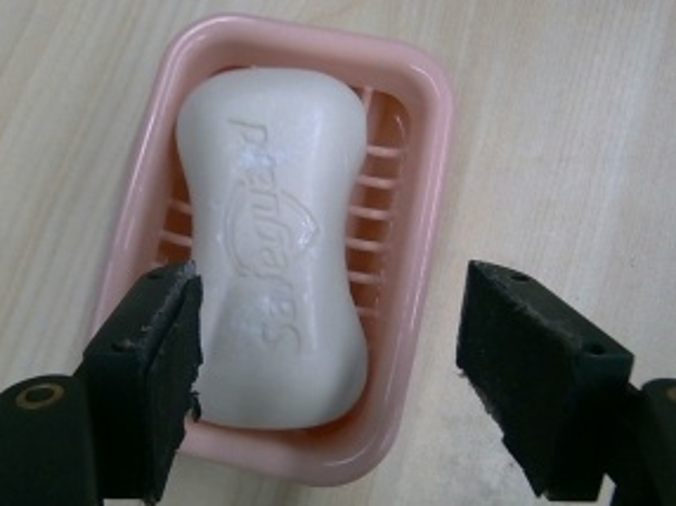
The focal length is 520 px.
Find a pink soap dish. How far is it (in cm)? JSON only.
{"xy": [325, 455], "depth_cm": 13.0}
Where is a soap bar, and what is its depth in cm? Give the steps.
Position in the image: (270, 133)
Edge pixels: (271, 69), (271, 426)
Size in the image = 426 - 69 = 357 px
Physical size ≈ 8.9 cm
Distance from the camera = focal length * physical size / size in the image = 520 * 8.9 / 357 = 13.0 cm
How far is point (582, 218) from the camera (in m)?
0.17
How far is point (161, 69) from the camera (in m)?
0.15
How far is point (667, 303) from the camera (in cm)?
16.2
